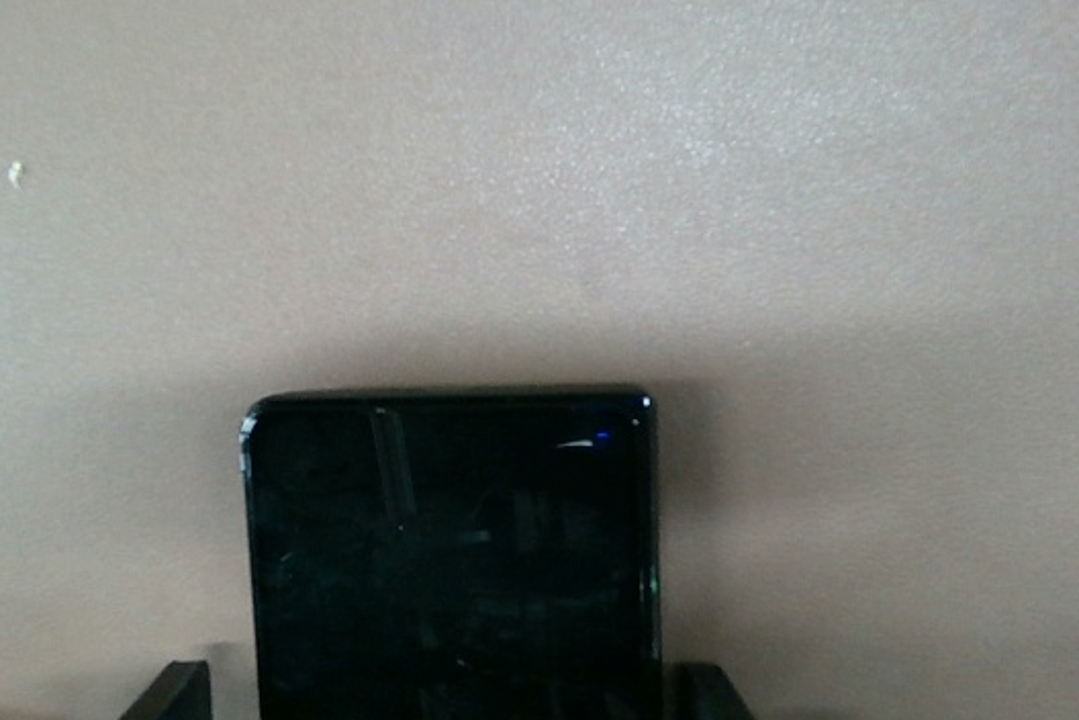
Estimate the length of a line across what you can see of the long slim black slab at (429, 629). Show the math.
Physical span ≈ 6.6 cm
Edge pixels: (256, 633), (658, 624)
Span in the image = √((658 − 256)² + (633 − 624)²) = 402 px
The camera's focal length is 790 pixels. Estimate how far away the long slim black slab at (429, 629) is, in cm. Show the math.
Distance from the camera = focal length × physical span / span in the image = 790 × 6.6 / 402 = 13.0 cm
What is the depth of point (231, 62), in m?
0.136
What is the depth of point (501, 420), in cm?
12.4
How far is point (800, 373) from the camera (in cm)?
12.9
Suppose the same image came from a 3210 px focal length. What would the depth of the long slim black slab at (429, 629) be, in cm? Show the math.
Distance from the camera = focal length × physical span / span in the image = 3210 × 6.6 / 402 = 52.7 cm
